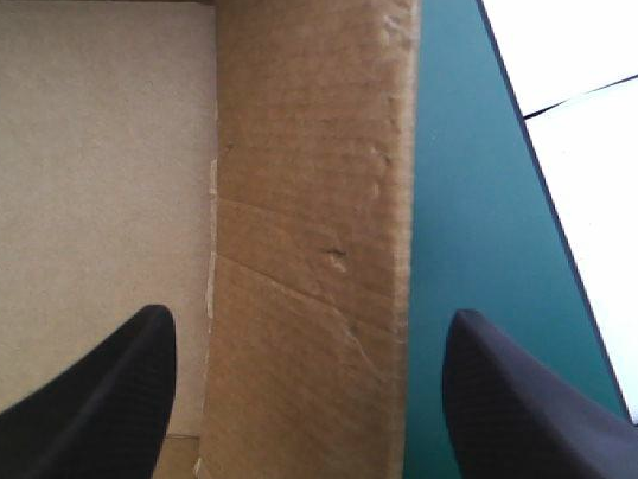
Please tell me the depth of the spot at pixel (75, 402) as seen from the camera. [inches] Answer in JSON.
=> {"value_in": 3.3}
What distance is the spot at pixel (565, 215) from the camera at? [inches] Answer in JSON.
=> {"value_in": 9.9}
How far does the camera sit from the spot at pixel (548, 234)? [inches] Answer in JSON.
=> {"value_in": 9.5}
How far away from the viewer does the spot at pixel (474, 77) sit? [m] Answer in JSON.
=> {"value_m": 0.233}
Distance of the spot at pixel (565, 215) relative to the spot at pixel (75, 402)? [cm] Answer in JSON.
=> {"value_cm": 22.0}
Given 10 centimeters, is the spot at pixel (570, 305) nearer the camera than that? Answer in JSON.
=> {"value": false}
